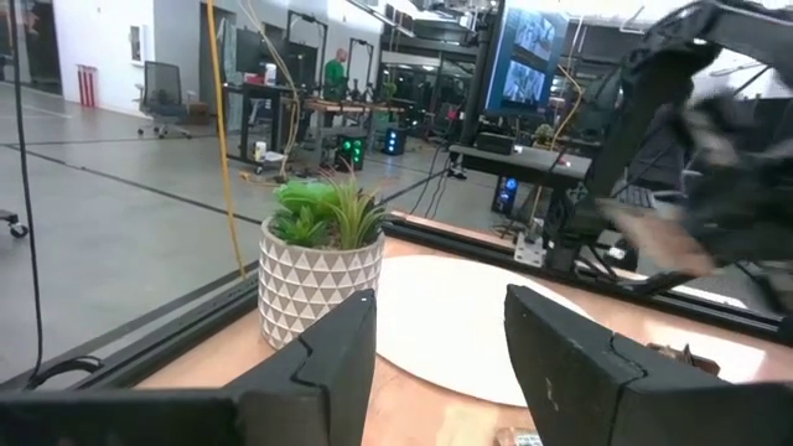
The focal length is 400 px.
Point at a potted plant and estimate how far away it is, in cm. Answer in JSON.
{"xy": [324, 240], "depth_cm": 41.0}
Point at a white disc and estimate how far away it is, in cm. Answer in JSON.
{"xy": [441, 292], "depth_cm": 61.2}
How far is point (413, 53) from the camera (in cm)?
520.9
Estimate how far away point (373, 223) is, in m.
0.431
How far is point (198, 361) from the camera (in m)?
0.394
